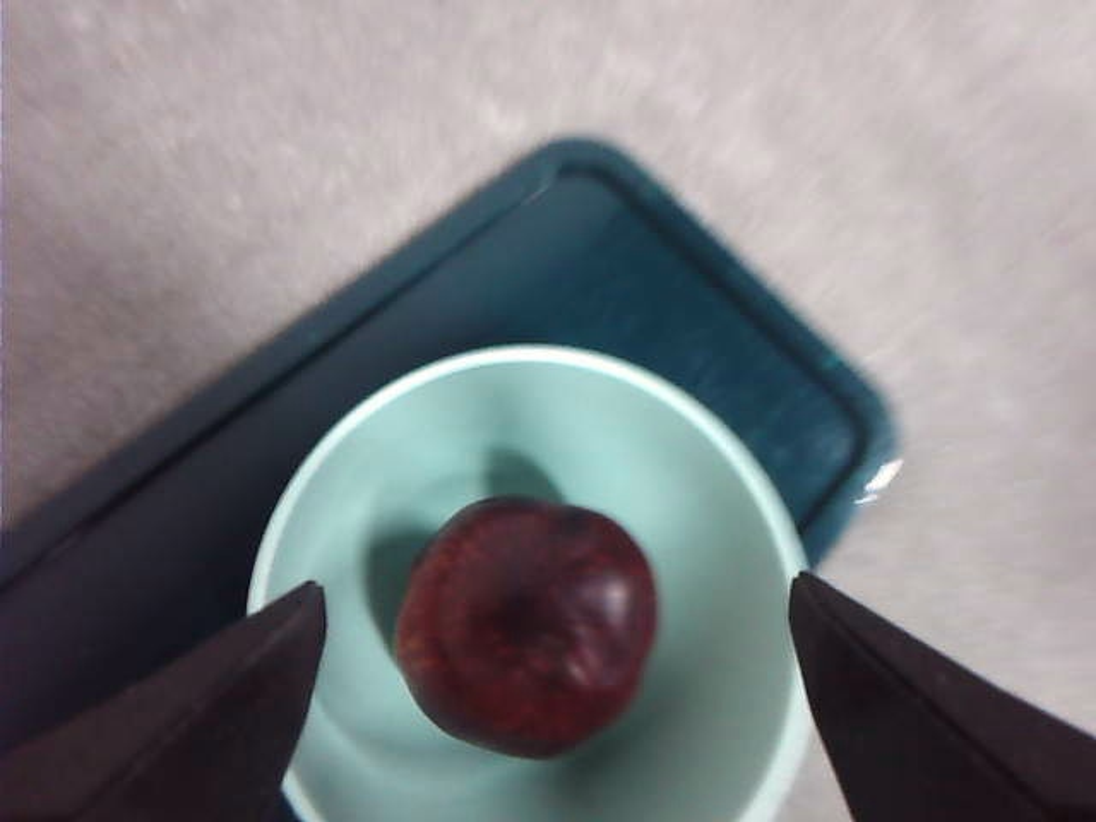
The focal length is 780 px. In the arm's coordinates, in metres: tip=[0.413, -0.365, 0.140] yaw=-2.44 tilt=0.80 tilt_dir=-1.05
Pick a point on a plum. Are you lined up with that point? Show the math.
Plum: at (528, 625)
Where the gripper would land if lowered straight down: (521, 647)
Offset right in the picture ≈ 0.002 m
Offset up in the picture ≈ 0.005 m
Picture right, in the arm's axes = (cos(yaw), sin(yaw)) = (cos(-2.44), sin(-2.44)) = (-0.764, -0.645)
Picture up, in the arm's axes = (-sin(yaw), cos(yaw)) = (0.645, -0.764)
Move = offset right × picture right + offset up × picture up = 0.002 × (-0.764, -0.645) + 0.005 × (0.645, -0.764) = (0.002, -0.005) m
Goal = tip + move = (0.413, -0.365) + (0.002, -0.005) = (0.415, -0.370) m
Length of the move = √(0.002² + (-0.005)²) = 0.005 m
Lined up (within 0.02 m)? 0.005 < 0.02, so yes
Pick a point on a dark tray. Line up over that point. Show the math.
Dark tray: at (685, 315)
Where the gripper would land if lowered straight down: (521, 647)
Offset right in the picture ≈ 0.062 m
Offset up in the picture ≈ 0.120 m
Picture right, in the arm's axes = (cos(yaw), sin(yaw)) = (cos(-2.44), sin(-2.44)) = (-0.764, -0.645)
Picture up, in the arm's axes = (-sin(yaw), cos(yaw)) = (0.645, -0.764)
Move = offset right × picture right + offset up × picture up = 0.062 × (-0.764, -0.645) + 0.120 × (0.645, -0.764) = (0.030, -0.132) m
Goal = tip + move = (0.413, -0.365) + (0.030, -0.132) = (0.443, -0.497) m
Length of the move = √(0.030² + (-0.132)²) = 0.135 m
Lined up to begin with (within 0.02 m)? 0.135 ≥ 0.02, so no
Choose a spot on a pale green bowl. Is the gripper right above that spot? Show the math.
Pale green bowl: at (706, 497)
Where the gripper would land if lowered straight down: (521, 647)
Offset right in the picture ≈ 0.050 m
Offset up in the picture ≈ 0.041 m
Picture right, in the arm's axes = (cos(yaw), sin(yaw)) = (cos(-2.44), sin(-2.44)) = (-0.764, -0.645)
Picture up, in the arm's axes = (-sin(yaw), cos(yaw)) = (0.645, -0.764)
Move = offset right × picture right + offset up × picture up = 0.050 × (-0.764, -0.645) + 0.041 × (0.645, -0.764) = (-0.012, -0.064) m
Goal = tip + move = (0.413, -0.365) + (-0.012, -0.064) = (0.401, -0.429) m
Length of the move = √((-0.012)² + (-0.064)²) = 0.065 m
Lined up (within 0.02 m)? 0.065 ≥ 0.02, so no
